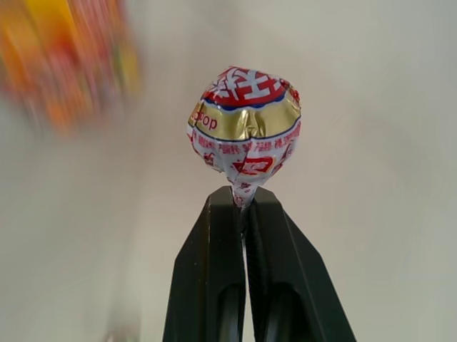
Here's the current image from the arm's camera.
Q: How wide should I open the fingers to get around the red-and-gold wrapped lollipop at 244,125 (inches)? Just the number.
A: 1.2
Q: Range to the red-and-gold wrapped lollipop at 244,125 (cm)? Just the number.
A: 7.1
